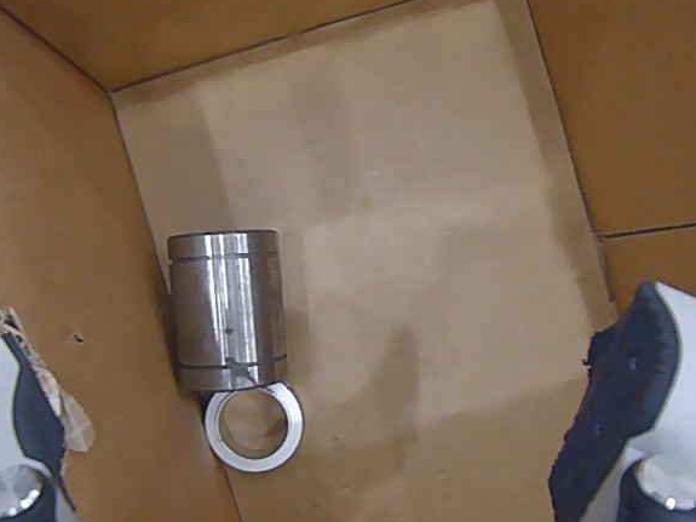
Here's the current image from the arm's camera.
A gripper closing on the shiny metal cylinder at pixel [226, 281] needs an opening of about 5 cm.
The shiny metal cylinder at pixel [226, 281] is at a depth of 25 cm.
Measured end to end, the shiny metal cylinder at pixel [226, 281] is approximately 7 cm.
